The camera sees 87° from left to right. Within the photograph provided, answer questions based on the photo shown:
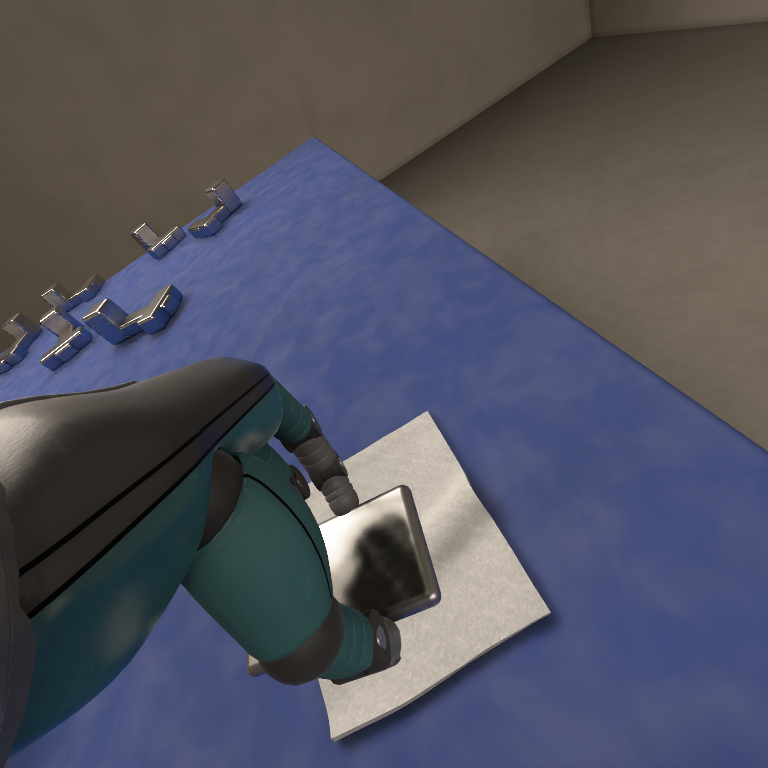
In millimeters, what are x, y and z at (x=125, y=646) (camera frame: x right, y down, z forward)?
(-37, 38, 59)

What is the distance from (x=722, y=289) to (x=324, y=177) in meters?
1.211

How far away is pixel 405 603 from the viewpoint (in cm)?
14.9

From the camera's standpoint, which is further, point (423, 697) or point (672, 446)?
point (672, 446)

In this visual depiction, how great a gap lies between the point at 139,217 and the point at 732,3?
12.121 feet

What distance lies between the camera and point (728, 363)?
1.075 metres

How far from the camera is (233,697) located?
304 mm

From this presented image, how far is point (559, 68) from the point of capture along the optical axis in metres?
2.927

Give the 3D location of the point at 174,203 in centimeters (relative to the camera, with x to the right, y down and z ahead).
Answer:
(-146.0, -125.8, 282.9)

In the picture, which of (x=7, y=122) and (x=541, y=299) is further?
(x=7, y=122)

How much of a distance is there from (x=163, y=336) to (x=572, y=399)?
2.713ft

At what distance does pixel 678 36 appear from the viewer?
2393mm

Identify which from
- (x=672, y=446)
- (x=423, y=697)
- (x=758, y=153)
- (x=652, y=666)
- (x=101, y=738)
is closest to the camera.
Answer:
(x=652, y=666)

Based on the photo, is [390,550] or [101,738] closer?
[390,550]

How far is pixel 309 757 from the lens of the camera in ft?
0.845

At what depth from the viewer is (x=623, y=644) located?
0.734ft

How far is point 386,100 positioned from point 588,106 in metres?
1.329

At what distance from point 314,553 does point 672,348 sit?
54.41 inches

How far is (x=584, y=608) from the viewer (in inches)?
9.51

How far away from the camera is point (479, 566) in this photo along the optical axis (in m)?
0.280

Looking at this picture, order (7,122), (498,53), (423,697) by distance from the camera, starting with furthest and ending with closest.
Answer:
(498,53)
(7,122)
(423,697)

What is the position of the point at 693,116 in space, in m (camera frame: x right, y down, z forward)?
(1.396, -1.207, 1.831)

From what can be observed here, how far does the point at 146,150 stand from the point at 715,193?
3.070 meters
